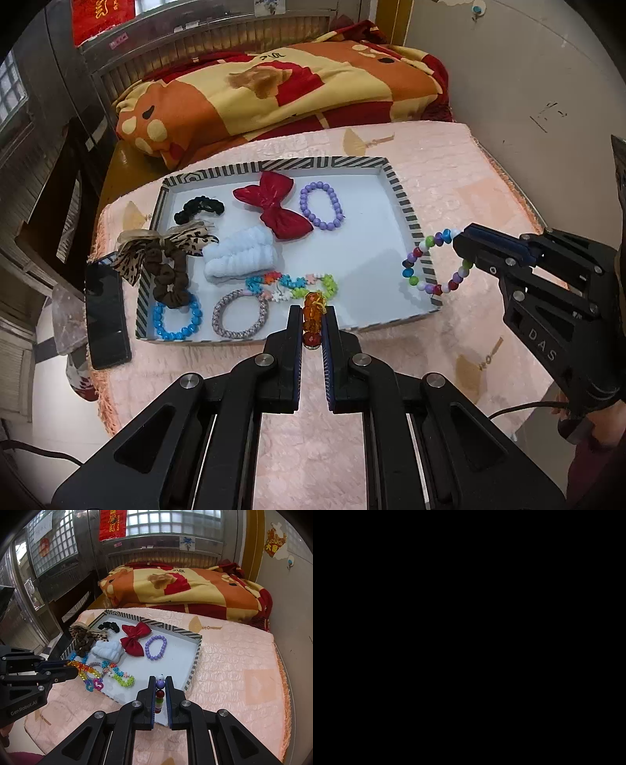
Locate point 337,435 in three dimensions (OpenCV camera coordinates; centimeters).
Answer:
(2.8, 17.9, 19.4)

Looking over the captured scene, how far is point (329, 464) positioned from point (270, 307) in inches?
7.27

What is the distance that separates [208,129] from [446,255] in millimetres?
382

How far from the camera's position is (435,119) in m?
0.421

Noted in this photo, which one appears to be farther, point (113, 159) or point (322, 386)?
point (113, 159)

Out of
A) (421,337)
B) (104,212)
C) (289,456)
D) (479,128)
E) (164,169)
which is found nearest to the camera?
(289,456)

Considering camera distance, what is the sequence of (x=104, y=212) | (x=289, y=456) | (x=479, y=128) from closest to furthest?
1. (x=289, y=456)
2. (x=104, y=212)
3. (x=479, y=128)

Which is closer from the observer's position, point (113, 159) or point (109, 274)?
point (109, 274)

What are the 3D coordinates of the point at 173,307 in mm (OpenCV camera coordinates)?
(-147, 55, 227)

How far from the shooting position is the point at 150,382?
0.666 ft

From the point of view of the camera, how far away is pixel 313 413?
0.672ft

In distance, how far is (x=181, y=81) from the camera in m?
0.304

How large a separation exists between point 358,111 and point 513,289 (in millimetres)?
387

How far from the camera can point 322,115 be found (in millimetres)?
368

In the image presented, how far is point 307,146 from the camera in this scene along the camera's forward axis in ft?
1.139

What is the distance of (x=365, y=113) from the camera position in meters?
0.371

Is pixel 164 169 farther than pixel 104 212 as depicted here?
Yes

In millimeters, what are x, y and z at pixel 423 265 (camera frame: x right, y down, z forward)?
(131, 9, 257)

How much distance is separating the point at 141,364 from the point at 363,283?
28.0 cm

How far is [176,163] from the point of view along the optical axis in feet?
1.049

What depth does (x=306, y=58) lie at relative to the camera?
35.4 cm

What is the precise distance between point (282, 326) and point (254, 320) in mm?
31
